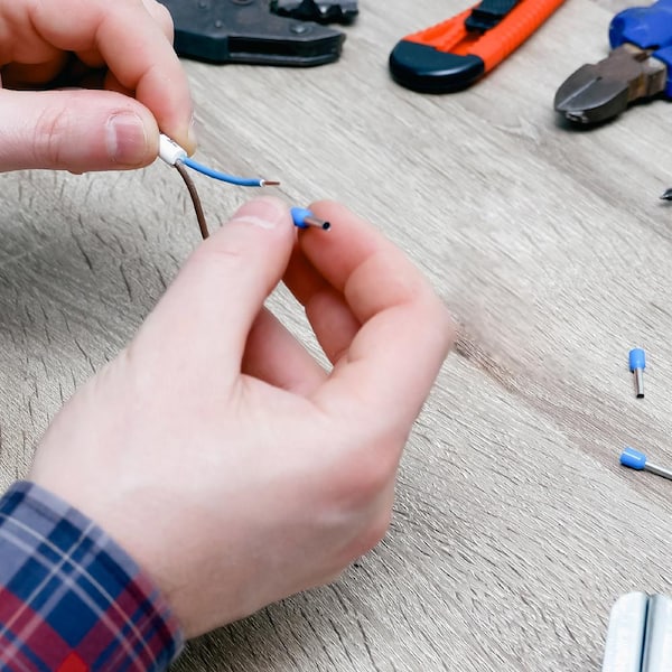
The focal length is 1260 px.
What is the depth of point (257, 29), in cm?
52.5
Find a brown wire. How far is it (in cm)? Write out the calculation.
Location: (194, 197)
Edge pixels: (178, 159), (207, 235)
Apparent size = sqrt((207 - 178)**2 + (235 - 159)**2) = 81 px
Physical size ~ 2.7 cm
Distance from the camera = focal length * physical size / apparent size = 1260 * 2.7 / 81 = 42.0 cm
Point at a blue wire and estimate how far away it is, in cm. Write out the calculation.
Location: (222, 175)
Edge pixels: (182, 161), (262, 186)
Apparent size = sqrt((262 - 182)**2 + (186 - 161)**2) = 84 px
Physical size ~ 2.7 cm
Distance from the camera = focal length * physical size / apparent size = 1260 * 2.7 / 84 = 40.5 cm
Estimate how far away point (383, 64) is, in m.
0.53
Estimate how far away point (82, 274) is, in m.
0.43
